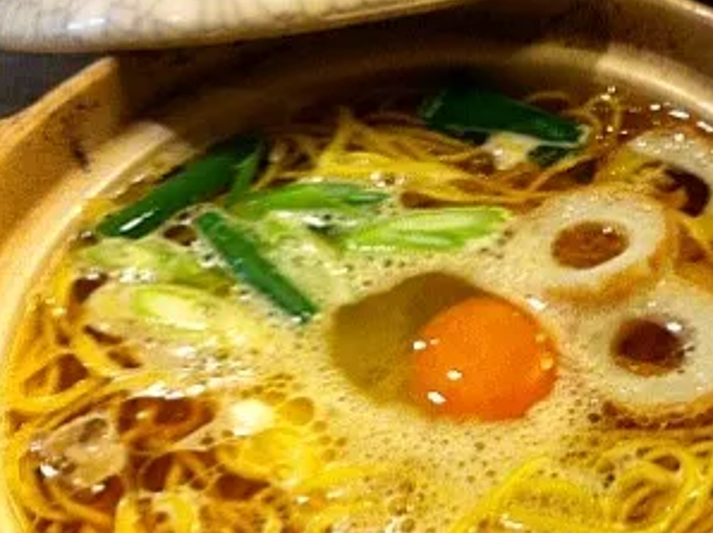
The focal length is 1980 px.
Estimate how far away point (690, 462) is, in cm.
41.3
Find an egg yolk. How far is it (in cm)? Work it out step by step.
Location: (482, 362)
Opposite edges: (412, 366), (553, 354)
Size in the image = √((553 - 412)² + (366 - 354)²) = 142 px
Physical size ≈ 3.1 cm
Depth = focal length × physical size / size in the image = 1980 × 3.1 / 142 = 43.2 cm
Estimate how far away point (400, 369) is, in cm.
43.3
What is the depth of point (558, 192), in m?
0.471
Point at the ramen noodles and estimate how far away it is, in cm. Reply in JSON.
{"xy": [427, 409], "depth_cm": 42.5}
